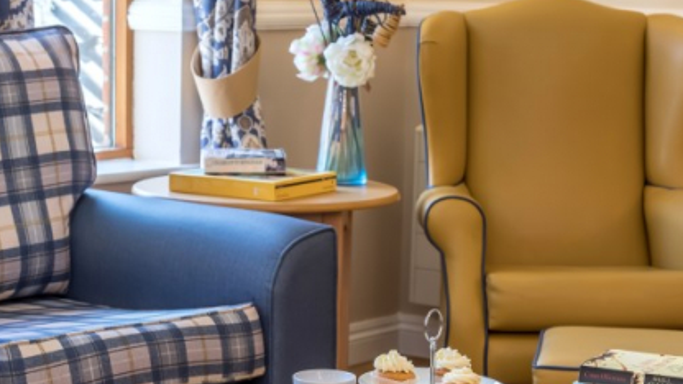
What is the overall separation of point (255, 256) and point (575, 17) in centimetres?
139

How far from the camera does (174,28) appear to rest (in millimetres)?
3858

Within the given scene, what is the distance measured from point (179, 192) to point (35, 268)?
0.51 meters

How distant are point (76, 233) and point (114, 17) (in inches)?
43.3

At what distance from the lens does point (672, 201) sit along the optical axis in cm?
354

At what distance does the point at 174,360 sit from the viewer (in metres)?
2.54

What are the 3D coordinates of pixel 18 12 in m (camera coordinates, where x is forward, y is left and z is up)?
(3.29, 0.70, 0.39)

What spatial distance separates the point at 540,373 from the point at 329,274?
43 cm

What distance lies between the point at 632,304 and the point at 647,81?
0.69 meters

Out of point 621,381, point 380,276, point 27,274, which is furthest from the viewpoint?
point 380,276

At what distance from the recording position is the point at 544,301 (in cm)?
326

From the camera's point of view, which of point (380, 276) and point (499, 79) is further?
point (380, 276)

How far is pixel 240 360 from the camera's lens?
264 cm

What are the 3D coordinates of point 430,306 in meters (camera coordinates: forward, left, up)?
(4.41, -0.26, -0.33)

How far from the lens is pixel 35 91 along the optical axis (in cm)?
298

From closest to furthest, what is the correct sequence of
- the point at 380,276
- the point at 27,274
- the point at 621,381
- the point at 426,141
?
the point at 621,381
the point at 27,274
the point at 426,141
the point at 380,276

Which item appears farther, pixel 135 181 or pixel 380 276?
pixel 380 276

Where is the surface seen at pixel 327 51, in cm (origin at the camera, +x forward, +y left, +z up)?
(342, 3, 32)

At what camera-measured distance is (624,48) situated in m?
3.73

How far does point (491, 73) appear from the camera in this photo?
3.72 m

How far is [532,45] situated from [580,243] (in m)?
0.50

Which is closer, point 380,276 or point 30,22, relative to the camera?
point 30,22

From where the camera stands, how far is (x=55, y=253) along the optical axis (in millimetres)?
2928
